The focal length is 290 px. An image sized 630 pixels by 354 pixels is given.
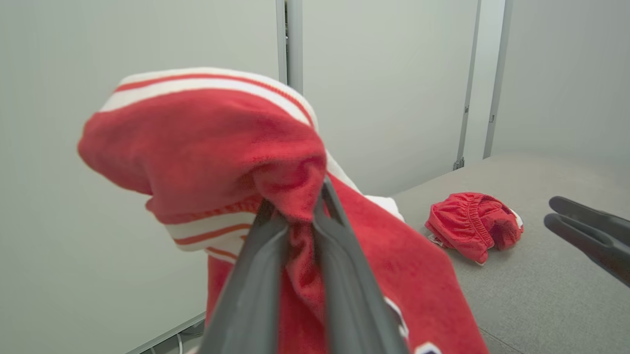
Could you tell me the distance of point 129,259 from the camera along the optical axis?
0.62m

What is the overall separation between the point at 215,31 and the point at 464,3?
1112 millimetres

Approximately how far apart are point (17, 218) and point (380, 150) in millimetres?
997

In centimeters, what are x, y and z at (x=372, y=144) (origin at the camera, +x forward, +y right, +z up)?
(106.1, 20.9, 12.0)

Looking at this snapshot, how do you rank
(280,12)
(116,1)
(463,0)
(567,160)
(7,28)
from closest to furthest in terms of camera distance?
(7,28) < (116,1) < (280,12) < (567,160) < (463,0)

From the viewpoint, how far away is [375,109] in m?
1.02

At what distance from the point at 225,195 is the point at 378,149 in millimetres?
1050

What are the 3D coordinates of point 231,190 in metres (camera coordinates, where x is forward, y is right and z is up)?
(0.081, -0.023, -0.004)

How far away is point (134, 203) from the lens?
594mm

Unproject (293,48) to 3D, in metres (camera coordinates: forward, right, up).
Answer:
(0.748, -0.056, 0.340)

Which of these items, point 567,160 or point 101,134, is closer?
point 101,134

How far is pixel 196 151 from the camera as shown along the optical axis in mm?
76

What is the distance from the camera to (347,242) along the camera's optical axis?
71mm

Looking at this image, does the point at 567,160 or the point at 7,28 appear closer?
the point at 7,28

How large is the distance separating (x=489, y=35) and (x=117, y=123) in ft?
4.99

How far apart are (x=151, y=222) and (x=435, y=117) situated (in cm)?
116.6

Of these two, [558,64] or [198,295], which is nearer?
[198,295]

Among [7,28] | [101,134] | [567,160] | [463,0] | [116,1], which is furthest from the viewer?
[463,0]

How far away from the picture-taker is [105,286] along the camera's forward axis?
599 millimetres

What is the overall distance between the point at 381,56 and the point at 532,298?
79.7cm

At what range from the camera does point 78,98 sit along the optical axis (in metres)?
0.48

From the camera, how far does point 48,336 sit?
21.69 inches

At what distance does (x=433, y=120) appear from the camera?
50.81 inches
